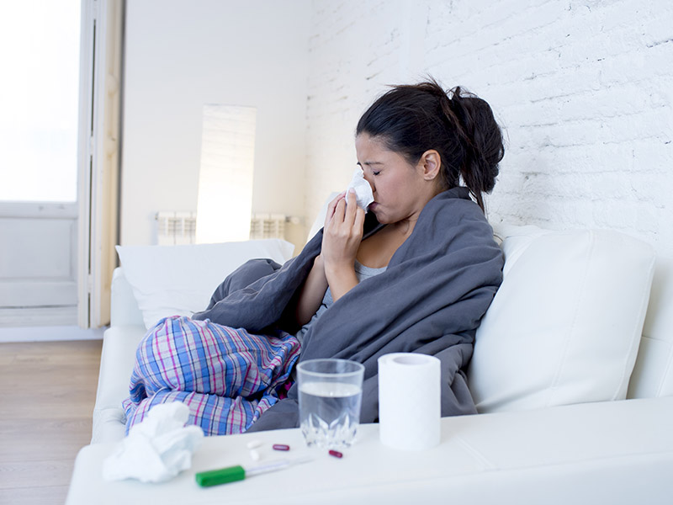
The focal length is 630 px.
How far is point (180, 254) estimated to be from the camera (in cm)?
236

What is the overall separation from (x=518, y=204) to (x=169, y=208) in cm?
265

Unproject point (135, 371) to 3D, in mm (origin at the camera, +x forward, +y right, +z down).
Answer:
(1333, -423, 250)

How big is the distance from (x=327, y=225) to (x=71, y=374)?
2.31 meters

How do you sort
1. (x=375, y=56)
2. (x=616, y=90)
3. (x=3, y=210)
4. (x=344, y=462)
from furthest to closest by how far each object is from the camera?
(x=3, y=210), (x=375, y=56), (x=616, y=90), (x=344, y=462)

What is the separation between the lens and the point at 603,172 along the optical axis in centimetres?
153

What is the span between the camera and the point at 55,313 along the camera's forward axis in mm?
4062

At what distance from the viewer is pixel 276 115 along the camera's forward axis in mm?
4164

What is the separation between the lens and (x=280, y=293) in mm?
1577

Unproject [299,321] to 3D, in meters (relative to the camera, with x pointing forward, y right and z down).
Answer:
(1.68, -0.10, 0.18)

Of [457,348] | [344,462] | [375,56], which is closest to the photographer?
[344,462]

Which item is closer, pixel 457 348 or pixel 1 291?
pixel 457 348

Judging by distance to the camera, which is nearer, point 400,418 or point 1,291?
point 400,418

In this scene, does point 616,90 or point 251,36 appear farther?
point 251,36

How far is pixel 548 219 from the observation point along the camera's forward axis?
1.75 m

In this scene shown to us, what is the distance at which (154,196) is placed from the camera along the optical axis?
13.0 ft

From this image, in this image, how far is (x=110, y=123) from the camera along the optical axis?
3.83 m

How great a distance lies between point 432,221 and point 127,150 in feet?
9.78

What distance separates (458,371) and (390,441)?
15.2 inches

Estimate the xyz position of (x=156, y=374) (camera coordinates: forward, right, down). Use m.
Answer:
(1.27, -0.36, 0.24)

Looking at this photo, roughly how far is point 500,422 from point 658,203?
0.71 m

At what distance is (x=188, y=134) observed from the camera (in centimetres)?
399

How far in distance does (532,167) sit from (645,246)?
2.44 ft
